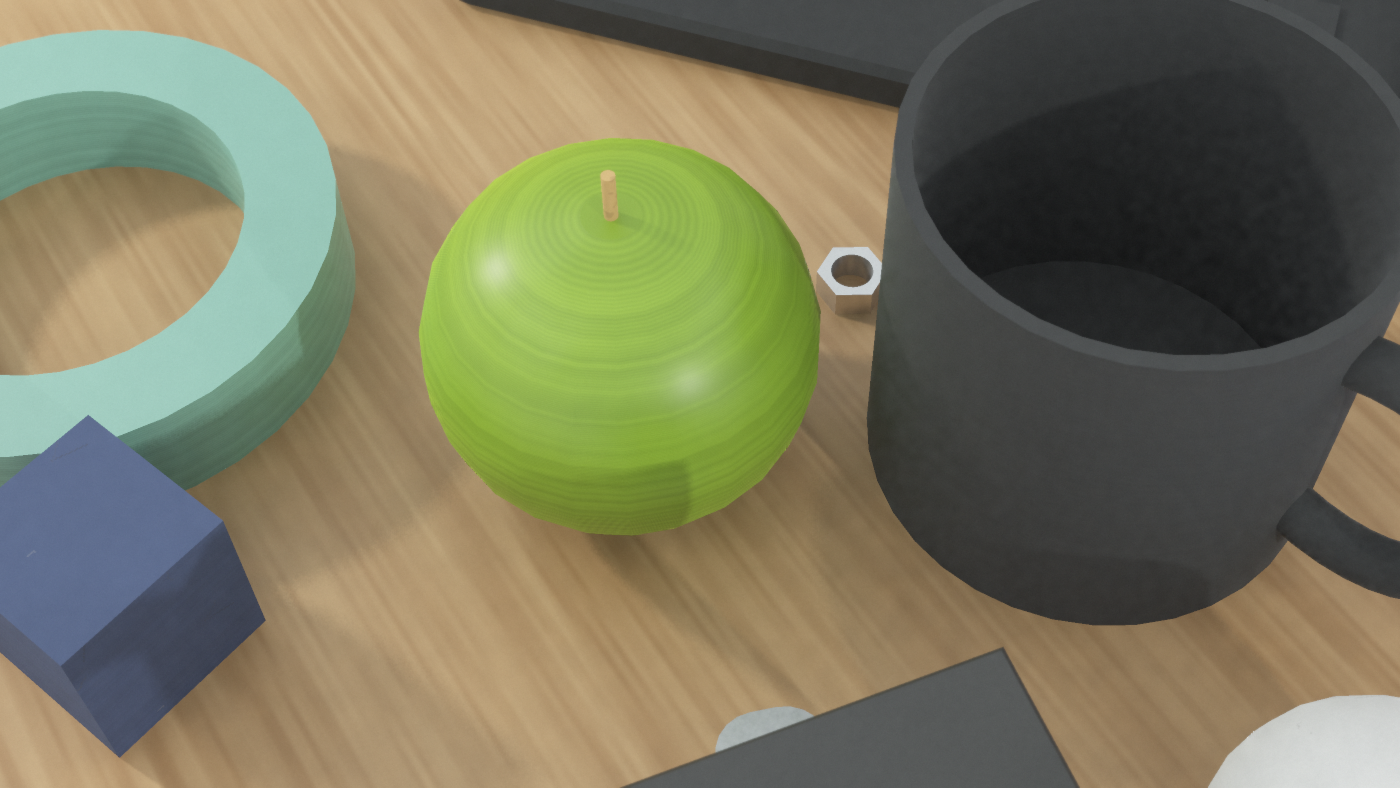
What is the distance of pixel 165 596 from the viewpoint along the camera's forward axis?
32.2 cm

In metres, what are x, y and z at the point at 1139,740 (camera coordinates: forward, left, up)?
(0.336, -0.079, -0.062)

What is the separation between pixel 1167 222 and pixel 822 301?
73mm

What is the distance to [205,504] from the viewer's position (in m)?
0.368

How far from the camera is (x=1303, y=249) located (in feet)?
1.161

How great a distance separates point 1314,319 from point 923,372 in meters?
0.087

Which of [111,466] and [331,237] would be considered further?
[331,237]

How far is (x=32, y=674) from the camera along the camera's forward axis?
34.0cm

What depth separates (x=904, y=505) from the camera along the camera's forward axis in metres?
0.357

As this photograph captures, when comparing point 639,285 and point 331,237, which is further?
point 331,237

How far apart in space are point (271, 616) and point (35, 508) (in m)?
0.050

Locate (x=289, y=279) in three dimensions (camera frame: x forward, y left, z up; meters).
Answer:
(0.370, 0.082, 0.023)

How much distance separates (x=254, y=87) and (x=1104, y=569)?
20.6 cm

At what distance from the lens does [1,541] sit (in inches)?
12.67

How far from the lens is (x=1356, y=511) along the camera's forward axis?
36.3 centimetres

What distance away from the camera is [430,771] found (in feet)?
1.097

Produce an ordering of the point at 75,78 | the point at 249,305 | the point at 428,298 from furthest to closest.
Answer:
the point at 75,78, the point at 249,305, the point at 428,298
